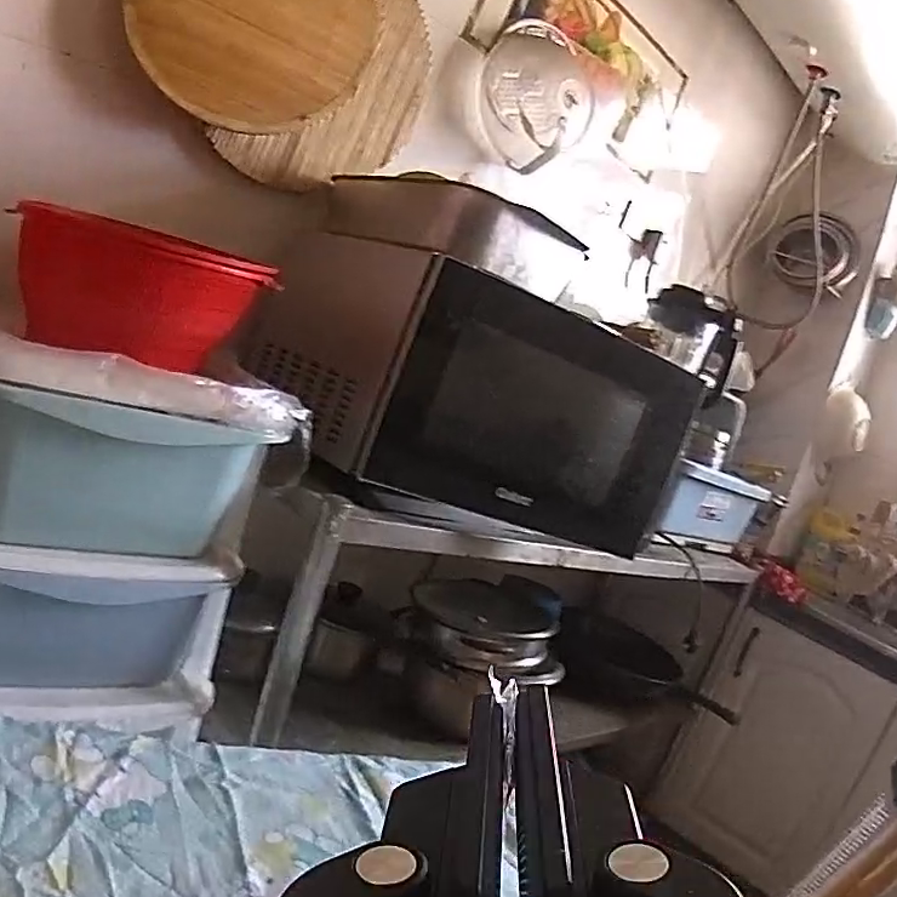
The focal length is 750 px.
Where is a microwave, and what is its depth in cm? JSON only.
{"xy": [452, 386], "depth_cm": 78.3}
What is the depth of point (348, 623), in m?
1.133
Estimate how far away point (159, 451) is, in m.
0.599
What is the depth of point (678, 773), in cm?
170.4
